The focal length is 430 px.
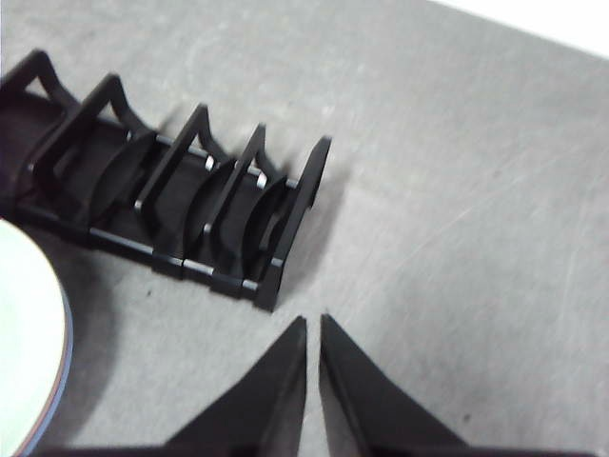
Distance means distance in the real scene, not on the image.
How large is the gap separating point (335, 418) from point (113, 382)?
24.1cm

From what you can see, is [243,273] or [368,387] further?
[243,273]

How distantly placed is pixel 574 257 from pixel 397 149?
19.4cm

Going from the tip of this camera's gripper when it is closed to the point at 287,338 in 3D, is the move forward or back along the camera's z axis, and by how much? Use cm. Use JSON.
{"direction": "back", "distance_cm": 1.8}

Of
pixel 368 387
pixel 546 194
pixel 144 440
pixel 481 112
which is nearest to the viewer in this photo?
pixel 368 387

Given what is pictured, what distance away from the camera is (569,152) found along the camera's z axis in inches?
18.92

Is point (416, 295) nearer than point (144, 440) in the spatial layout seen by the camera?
No

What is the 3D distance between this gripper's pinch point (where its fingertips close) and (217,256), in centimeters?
18.4

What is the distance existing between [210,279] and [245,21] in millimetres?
348

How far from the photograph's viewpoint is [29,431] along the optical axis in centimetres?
22.9

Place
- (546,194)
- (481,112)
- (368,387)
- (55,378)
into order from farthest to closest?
(481,112) → (546,194) → (55,378) → (368,387)

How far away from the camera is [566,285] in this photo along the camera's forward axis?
383 millimetres

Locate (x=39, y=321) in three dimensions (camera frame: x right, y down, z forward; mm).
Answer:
(-178, 61, 281)

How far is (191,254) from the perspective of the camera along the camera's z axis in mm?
320

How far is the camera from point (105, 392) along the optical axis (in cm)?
28.1

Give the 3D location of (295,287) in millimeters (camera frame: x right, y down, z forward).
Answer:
(-13, 48, 341)

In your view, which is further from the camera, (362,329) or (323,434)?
(362,329)

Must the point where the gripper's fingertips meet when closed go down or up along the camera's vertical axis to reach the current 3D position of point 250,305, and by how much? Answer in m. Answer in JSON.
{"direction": "down", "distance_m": 0.030}

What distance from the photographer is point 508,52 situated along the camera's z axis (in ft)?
1.869

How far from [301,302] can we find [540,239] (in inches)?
9.46

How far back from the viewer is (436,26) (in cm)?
57.8

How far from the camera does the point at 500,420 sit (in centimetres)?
31.0

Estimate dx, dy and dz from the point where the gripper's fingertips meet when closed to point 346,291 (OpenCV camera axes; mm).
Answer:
(27, 23, 223)

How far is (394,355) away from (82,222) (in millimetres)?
250

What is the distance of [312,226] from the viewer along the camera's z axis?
375 millimetres

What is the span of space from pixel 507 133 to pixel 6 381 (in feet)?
1.656

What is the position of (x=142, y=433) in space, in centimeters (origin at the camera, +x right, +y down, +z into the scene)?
(-10.7, 13.0, 27.1)
